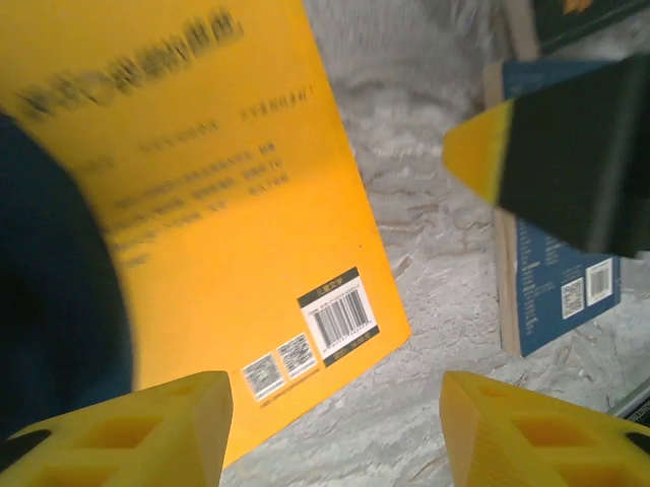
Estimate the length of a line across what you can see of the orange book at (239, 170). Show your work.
True span ≈ 11.1 cm
Edges: (106, 236), (340, 122)
Apparent span = √((340 - 106)² + (236 - 122)²) = 260 px
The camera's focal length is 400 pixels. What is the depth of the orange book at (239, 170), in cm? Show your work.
Depth = focal length · true span / apparent span = 400 · 11.1 / 260 = 17.1 cm
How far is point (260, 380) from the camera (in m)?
0.178
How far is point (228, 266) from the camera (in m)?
0.168
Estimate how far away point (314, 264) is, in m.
0.186
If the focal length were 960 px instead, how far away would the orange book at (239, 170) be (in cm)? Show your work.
Depth = focal length · true span / apparent span = 960 · 11.1 / 260 = 41.0 cm
